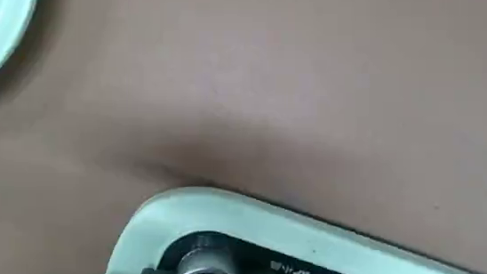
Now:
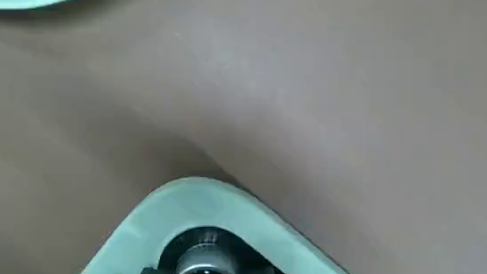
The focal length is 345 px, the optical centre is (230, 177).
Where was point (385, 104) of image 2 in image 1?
[320, 55]
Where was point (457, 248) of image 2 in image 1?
[448, 164]
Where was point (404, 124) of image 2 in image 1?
[347, 66]
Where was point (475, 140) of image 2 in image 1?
[421, 54]
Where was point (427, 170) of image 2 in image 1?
[388, 100]
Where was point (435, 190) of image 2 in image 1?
[404, 117]
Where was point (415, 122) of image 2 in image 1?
[356, 60]
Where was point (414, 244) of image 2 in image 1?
[405, 176]
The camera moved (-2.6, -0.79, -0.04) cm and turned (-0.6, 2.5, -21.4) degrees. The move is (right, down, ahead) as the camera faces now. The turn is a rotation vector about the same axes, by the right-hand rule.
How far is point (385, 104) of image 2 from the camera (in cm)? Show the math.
Match in image 1: (320, 55)
Lens distortion: small
Corrected for the turn = (320, 55) rotated by (0.6, -2.5, 21.4) degrees = (343, 91)
Parallax in x = 343 - 385 = -42 px
Pixels from centre = 343 - 230 = 113 px
Depth = (focal length · move right - pixels from centre · move ahead) / parallax = (345 · (-2.6) - 113 · (-0.04)) / (-42) = (-897 - (-4.52)) / (-42) = -892.48 / (-42) = 21.2 cm
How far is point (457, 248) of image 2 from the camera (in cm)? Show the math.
Match in image 1: (448, 164)
Lens distortion: small
Corrected for the turn = (448, 164) rotated by (0.6, -2.5, 21.4) degrees = (418, 236)
Parallax in x = 418 - 457 = -39 px
Pixels from centre = 418 - 230 = 188 px
Depth = (focal length · move right - pixels from centre · move ahead) / parallax = (345 · (-2.6) - 188 · (-0.04)) / (-39) = (-897 - (-7.52)) / (-39) = -889.48 / (-39) = 22.8 cm
